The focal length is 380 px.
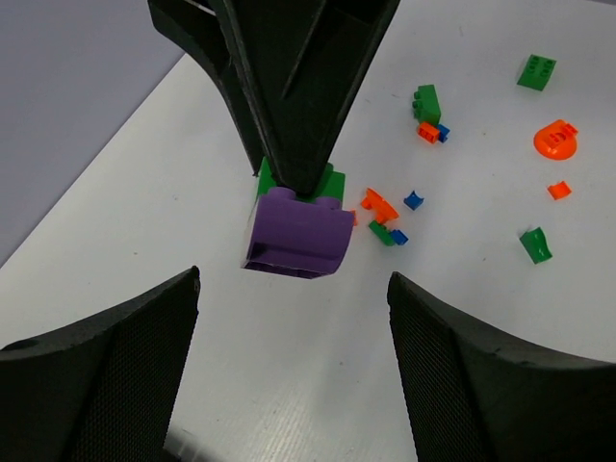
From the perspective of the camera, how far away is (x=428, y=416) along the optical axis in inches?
3.86

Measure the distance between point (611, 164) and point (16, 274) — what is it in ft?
2.323

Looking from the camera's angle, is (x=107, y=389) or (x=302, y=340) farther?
(x=302, y=340)

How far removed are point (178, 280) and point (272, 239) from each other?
4.0 centimetres

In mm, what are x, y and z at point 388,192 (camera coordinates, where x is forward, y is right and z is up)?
(438, 95, 48)

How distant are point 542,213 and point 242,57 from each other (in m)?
0.397

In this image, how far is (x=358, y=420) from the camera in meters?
0.347

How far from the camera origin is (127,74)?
1.651 ft

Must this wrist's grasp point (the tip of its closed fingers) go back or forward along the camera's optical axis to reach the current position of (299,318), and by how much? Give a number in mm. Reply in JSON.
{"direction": "forward", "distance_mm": 243}

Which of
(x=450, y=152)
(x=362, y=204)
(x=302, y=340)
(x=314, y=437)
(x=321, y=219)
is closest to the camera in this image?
(x=321, y=219)

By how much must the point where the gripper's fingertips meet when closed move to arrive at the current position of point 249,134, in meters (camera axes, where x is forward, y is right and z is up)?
(0.018, -0.019, 0.062)

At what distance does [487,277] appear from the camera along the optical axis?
38.6cm

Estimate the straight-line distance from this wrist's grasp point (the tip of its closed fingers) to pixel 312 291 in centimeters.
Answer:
25.7

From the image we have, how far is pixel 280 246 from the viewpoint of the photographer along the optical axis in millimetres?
117

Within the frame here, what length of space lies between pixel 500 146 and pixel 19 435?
494 millimetres

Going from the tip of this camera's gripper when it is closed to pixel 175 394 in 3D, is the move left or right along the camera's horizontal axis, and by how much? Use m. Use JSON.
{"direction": "left", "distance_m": 0.038}

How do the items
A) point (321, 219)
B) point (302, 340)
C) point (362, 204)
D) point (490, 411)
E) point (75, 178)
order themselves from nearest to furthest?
point (490, 411), point (321, 219), point (302, 340), point (362, 204), point (75, 178)

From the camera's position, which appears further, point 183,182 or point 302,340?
point 183,182

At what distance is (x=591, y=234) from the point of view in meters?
0.392

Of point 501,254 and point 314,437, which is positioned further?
point 501,254

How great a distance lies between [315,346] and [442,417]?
299 millimetres

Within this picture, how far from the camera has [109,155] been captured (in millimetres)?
509

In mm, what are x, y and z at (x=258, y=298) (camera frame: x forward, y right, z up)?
(405, -52, -70)

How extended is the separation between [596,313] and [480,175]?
180 millimetres

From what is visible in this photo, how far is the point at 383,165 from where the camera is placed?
0.454 m

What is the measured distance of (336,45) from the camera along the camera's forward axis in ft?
0.444

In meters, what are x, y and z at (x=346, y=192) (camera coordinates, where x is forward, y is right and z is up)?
(0.445, 0.047, 0.049)
